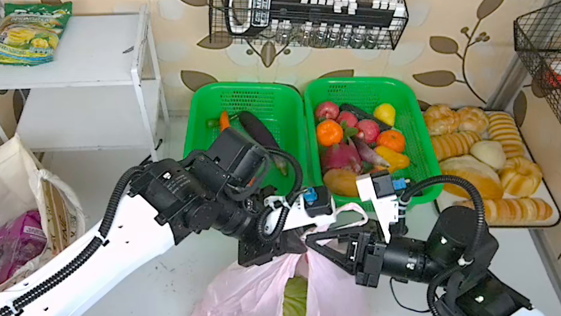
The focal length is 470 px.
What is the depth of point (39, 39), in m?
0.85
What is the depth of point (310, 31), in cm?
88.3
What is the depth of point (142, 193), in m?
0.50
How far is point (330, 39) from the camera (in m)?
0.89
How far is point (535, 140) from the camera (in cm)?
112.4
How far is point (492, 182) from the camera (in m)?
1.03
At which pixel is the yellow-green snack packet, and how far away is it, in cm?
(27, 35), 85.4 cm
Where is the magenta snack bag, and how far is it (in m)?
(22, 237), 0.838 m
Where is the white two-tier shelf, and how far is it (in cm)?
(101, 87), 82.5 cm
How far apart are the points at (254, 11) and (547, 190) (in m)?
0.76
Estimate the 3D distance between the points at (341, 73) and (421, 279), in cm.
66.9
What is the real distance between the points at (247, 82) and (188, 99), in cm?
15.3
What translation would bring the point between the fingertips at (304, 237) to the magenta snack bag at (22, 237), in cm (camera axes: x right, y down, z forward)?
-47.6, 2.9, 17.3
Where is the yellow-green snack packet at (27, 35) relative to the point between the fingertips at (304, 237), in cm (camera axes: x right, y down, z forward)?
-47.4, -33.5, 18.9
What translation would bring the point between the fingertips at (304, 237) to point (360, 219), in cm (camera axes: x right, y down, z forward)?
7.4, -2.7, -1.9
